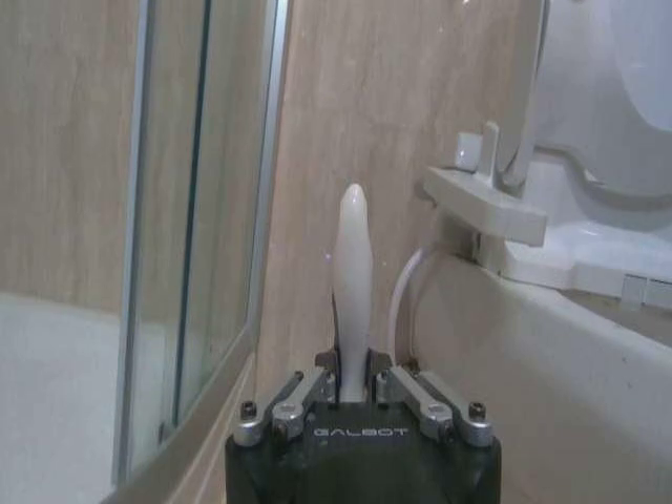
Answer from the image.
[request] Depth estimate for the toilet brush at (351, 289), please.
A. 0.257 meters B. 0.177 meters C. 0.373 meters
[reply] B.
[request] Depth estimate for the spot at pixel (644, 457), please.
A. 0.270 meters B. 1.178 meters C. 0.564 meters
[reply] A.
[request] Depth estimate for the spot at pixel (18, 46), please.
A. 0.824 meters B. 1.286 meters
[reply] A.
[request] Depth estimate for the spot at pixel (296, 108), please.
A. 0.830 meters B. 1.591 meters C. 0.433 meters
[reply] A.
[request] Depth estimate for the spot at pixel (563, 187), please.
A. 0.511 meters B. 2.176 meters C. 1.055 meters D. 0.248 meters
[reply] A.
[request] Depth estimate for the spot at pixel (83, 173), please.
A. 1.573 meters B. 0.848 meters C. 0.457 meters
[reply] B.
